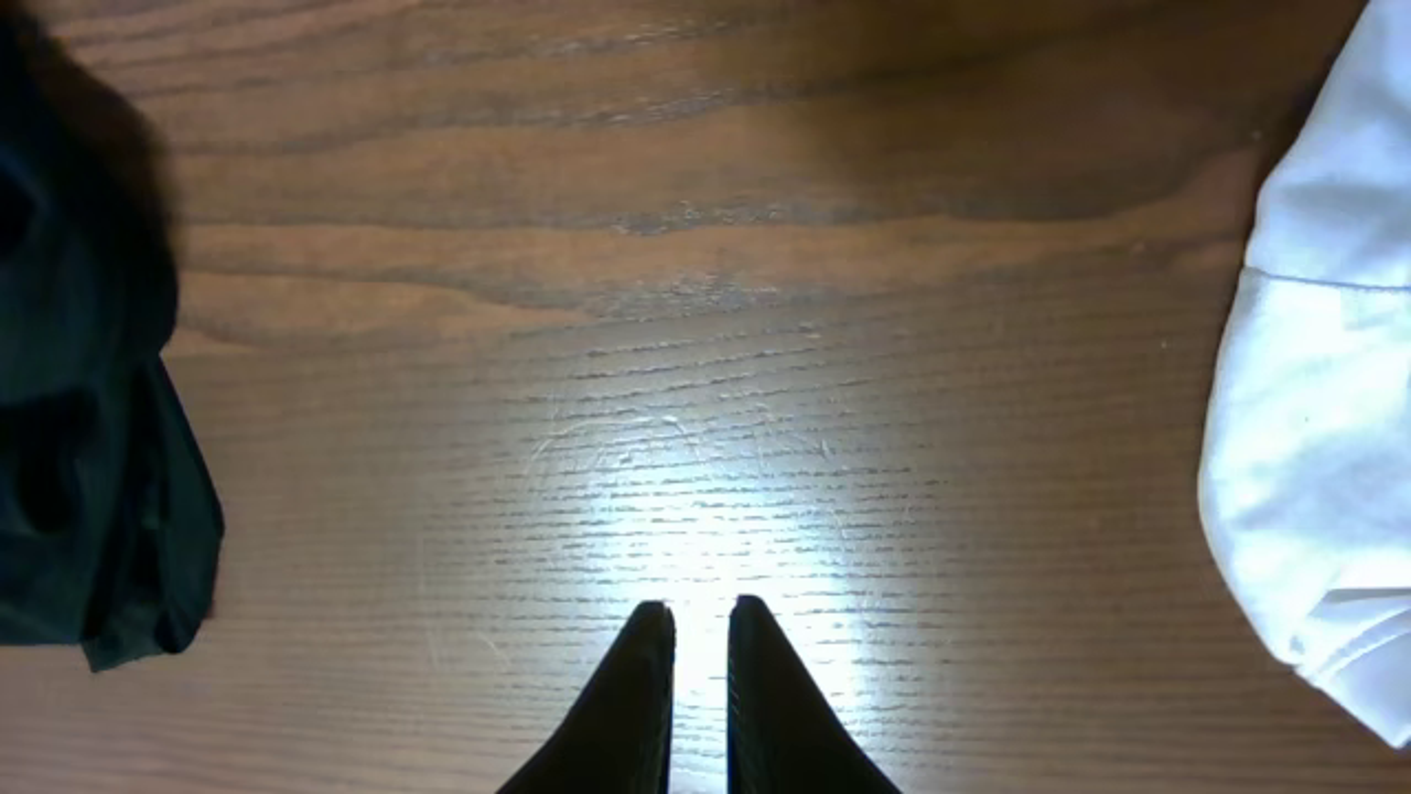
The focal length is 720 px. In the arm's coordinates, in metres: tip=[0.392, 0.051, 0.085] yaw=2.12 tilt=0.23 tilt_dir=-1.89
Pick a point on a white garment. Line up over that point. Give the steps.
White garment: pixel (1306, 466)
Going straight down, the gripper lands at: (754, 435)
Gap right in the image ≈ 0.120 m
Gap up in the image ≈ 0.005 m (measured parallel to the ground, though from here the point appears below the landing spot)
Image right, in the arm's axes = (cos(yaw), sin(yaw)) = (cos(2.12), sin(2.12)) = (-0.522, 0.853)
Image up, in the arm's axes = (-sin(yaw), cos(yaw)) = (-0.853, -0.522)
Move = gap right × image right + gap up × image up = 0.120 × (-0.522, 0.853) + 0.005 × (-0.853, -0.522) = (-0.067, 0.100) m
Target = tip + move = (0.392, 0.051) + (-0.067, 0.100) = (0.325, 0.151) m
Distance to move = √((-0.067)² + 0.100²) = 0.120 m
Lined up before moving (within 0.02 m)? 0.120 ≥ 0.02, so no
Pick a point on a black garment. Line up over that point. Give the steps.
Black garment: pixel (111, 508)
Going straight down, the gripper lands at: (754, 435)
Gap right in the image ≈ -0.199 m
Gap up in the image ≈ -0.033 m
Image right, in the arm's axes = (cos(yaw), sin(yaw)) = (cos(2.12), sin(2.12)) = (-0.522, 0.853)
Image up, in the arm's axes = (-sin(yaw), cos(yaw)) = (-0.853, -0.522)
Move = gap right × image right + gap up × image up = -0.199 × (-0.522, 0.853) + (-0.033) × (-0.853, -0.522) = (0.132, -0.153) m
Target = tip + move = (0.392, 0.051) + (0.132, -0.153) = (0.524, -0.102) m
Distance to move = √(0.132² + (-0.153)²) = 0.202 m
Lined up before moving (within 0.02 m)? 0.202 ≥ 0.02, so no
